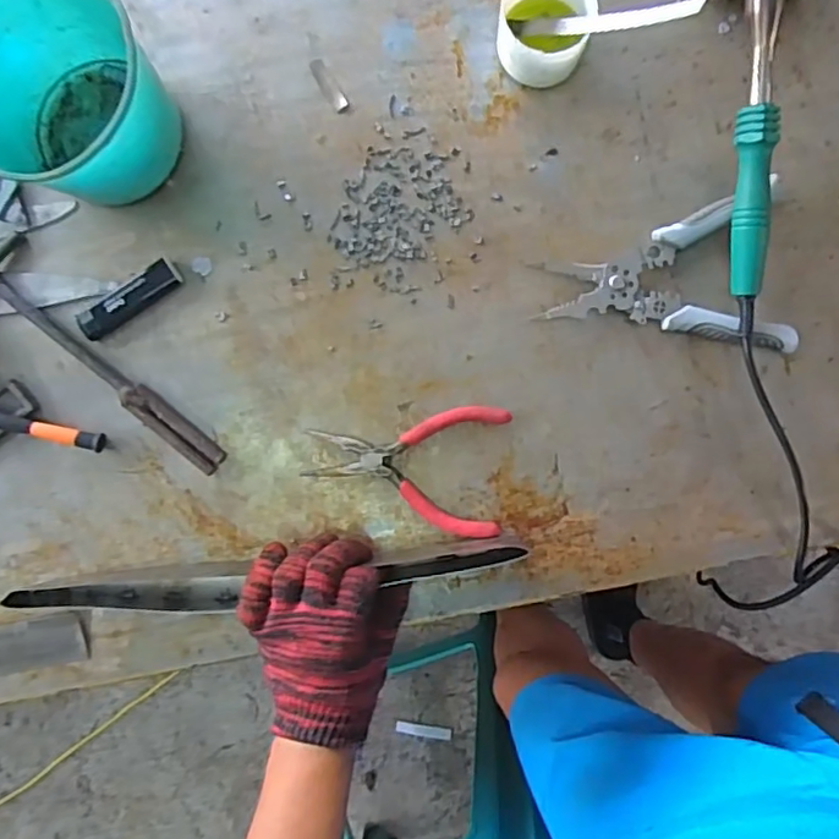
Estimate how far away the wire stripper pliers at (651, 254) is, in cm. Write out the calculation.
Opposite edges: (538, 315), (796, 351)
Actual size across the line of sight ≈ 19.3 cm
Size in pixels = sqrt((796 - 538)^2 + (351 - 315)^2) = 260 px
Focal length ≈ 690 px
Distance = focal length * actual size / size in pixels = 690 * 19.3 / 260 = 51.2 cm
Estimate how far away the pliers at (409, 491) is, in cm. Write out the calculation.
Opposite edges: (302, 474), (511, 414)
Actual size across the line of sight ≈ 16.2 cm
Size in pixels = sqrt((511 - 302)^2 + (474 - 414)^2) = 217 px
Distance = focal length * actual size / size in pixels = 690 * 16.2 / 217 = 51.5 cm
